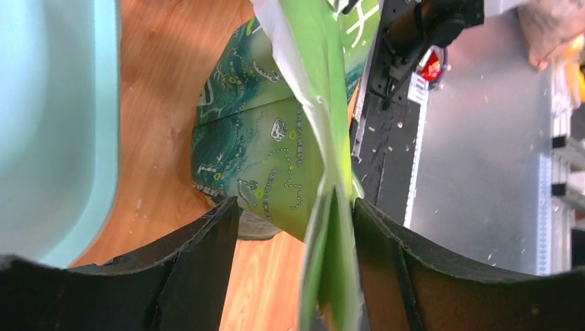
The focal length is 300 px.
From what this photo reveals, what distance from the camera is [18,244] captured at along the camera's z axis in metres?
0.142

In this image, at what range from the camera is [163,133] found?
12.00 inches

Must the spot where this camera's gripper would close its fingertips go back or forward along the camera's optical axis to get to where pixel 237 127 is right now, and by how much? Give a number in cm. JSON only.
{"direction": "forward", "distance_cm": 6.1}

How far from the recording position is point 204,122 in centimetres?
24.1

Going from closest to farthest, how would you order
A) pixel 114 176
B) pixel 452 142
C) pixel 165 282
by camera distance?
pixel 165 282 → pixel 114 176 → pixel 452 142

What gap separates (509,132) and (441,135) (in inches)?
8.01

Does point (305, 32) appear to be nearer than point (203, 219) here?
No

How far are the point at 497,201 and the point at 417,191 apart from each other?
7.84 inches

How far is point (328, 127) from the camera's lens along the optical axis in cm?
12.6

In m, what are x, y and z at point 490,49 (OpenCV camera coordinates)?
(0.385, -0.239, 0.590)

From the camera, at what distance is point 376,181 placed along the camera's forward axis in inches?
16.34

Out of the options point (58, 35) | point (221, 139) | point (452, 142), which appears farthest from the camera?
point (452, 142)

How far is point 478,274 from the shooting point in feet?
0.201

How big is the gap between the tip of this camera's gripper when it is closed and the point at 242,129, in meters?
0.081

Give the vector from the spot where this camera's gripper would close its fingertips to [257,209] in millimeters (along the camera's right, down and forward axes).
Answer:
(-22, 7, 24)

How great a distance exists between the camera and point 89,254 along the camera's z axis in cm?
26.3

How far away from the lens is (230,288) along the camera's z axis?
1.028ft

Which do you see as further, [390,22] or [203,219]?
[390,22]

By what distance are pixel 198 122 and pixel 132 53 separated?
128 mm

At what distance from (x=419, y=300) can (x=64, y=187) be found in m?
0.179

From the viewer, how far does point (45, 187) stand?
0.142 m

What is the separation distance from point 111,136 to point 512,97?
0.704 m

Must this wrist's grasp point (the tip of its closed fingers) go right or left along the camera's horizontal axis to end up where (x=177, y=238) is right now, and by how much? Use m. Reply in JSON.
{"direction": "left", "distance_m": 0.035}

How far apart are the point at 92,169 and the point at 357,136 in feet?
1.029

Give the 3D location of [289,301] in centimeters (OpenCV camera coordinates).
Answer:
(-1.0, 15.2, 34.1)

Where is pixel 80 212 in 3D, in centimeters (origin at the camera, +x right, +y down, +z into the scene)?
(-13.2, 2.7, 17.9)

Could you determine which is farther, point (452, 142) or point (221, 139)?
point (452, 142)
